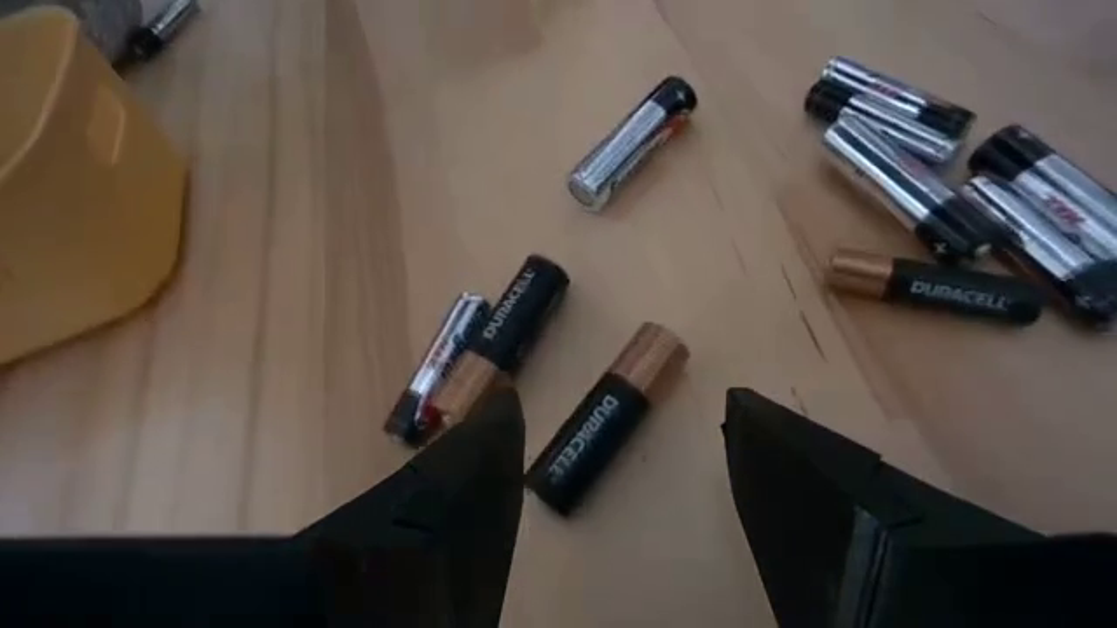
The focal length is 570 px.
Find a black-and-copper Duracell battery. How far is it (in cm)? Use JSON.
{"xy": [603, 421], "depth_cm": 12.5}
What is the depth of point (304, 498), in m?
0.145
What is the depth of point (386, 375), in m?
0.158
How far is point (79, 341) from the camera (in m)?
0.192
